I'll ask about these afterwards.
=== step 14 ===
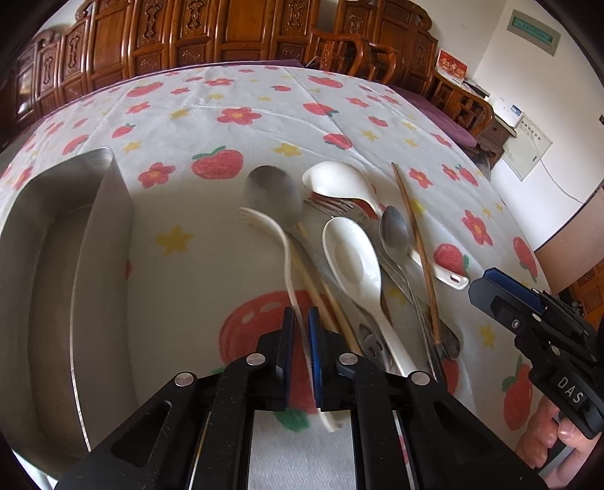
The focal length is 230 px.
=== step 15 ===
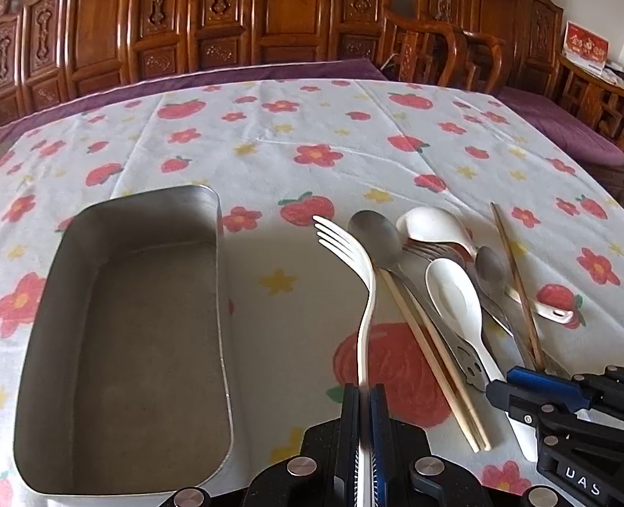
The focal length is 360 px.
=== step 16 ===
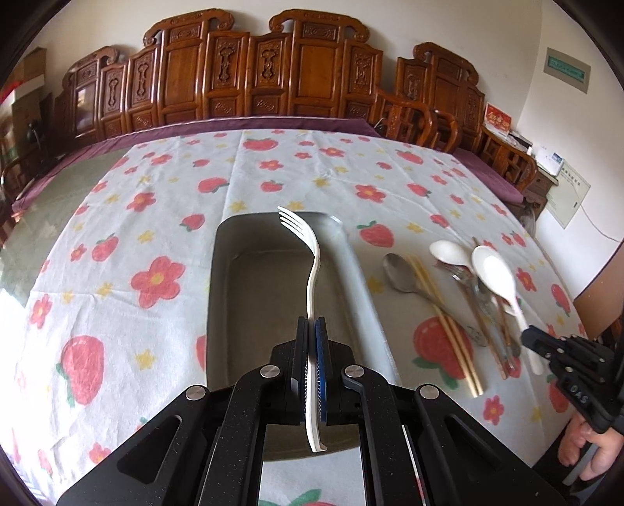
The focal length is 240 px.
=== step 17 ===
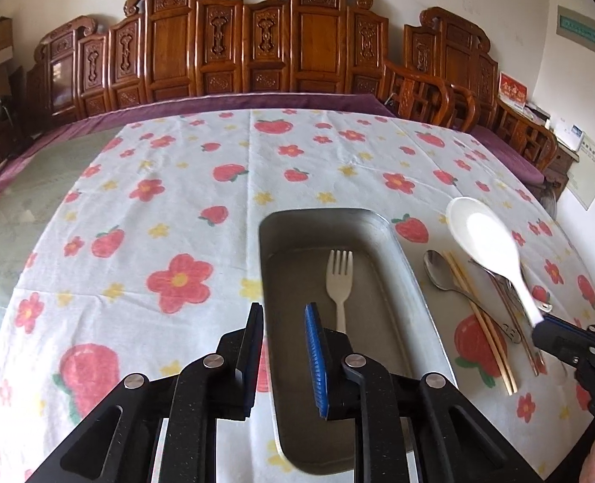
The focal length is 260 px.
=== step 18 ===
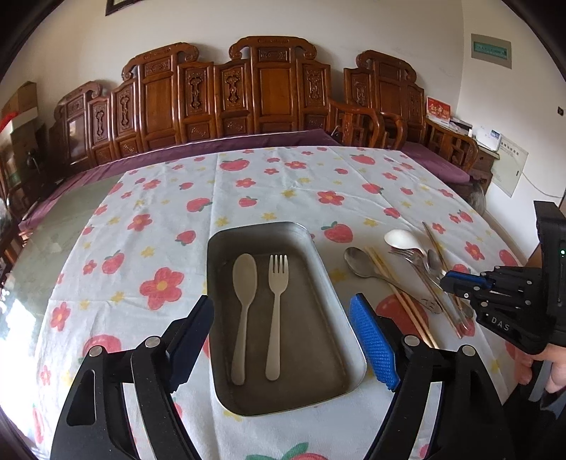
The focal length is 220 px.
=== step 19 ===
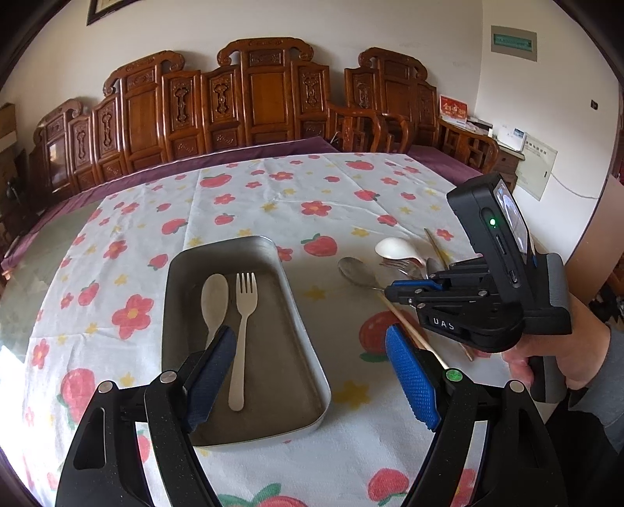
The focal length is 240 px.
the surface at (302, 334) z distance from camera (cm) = 20
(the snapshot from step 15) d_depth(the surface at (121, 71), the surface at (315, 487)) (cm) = 99
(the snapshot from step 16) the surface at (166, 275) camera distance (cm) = 23
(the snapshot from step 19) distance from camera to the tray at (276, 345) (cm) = 23
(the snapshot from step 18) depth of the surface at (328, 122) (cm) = 117
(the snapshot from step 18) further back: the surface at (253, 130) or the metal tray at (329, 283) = surface at (253, 130)
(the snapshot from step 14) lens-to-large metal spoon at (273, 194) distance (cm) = 16
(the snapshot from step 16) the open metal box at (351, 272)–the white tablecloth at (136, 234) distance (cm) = 29
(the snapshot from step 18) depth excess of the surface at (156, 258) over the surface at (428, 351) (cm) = 23
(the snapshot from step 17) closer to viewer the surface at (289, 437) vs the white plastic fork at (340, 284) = surface at (289, 437)
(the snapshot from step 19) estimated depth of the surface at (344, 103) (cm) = 118
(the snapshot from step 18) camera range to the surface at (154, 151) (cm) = 103
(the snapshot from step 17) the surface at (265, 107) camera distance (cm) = 90
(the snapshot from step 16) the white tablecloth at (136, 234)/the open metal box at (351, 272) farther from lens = white tablecloth
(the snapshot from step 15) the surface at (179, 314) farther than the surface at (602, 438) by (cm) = 13
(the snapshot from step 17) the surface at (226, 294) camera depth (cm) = 23
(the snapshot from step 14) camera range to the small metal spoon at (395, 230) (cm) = 17
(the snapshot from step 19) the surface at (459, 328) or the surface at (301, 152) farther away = surface at (301, 152)
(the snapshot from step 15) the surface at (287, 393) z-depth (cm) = 20
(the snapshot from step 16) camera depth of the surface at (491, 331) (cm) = 23
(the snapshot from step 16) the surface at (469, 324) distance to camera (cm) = 23
